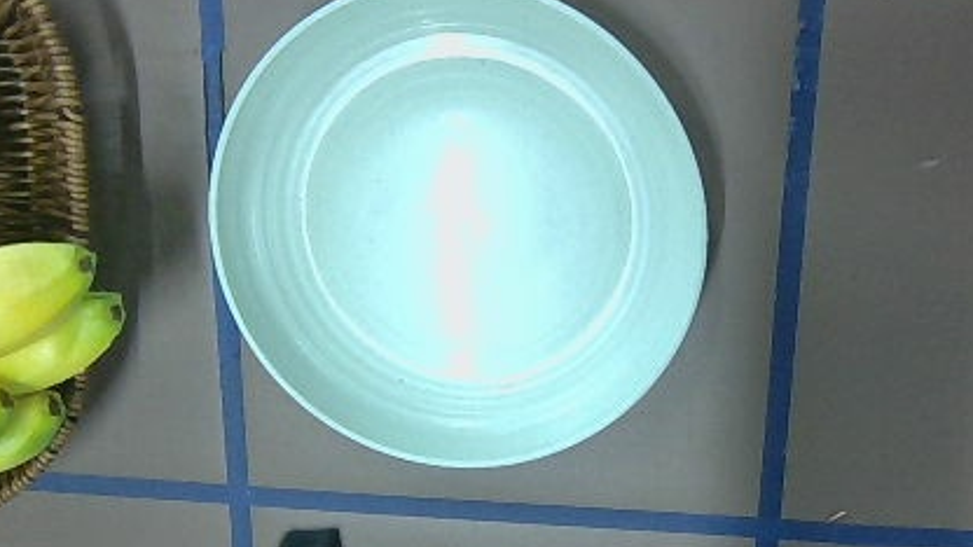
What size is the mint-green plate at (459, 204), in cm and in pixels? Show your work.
Real size ≈ 19.8 cm
Edge pixels: (278, 42), (637, 400)
Size in pixels = sqrt((637 - 278)^2 + (400 - 42)^2) = 507 px
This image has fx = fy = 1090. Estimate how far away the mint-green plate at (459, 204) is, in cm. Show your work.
Depth = focal length * real size / size in pixels = 1090 * 19.8 / 507 = 42.6 cm
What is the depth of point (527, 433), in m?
0.46
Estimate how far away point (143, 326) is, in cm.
47.8
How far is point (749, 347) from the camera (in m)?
0.46
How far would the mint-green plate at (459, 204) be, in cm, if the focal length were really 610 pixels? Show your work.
Depth = focal length * real size / size in pixels = 610 * 19.8 / 507 = 23.8 cm
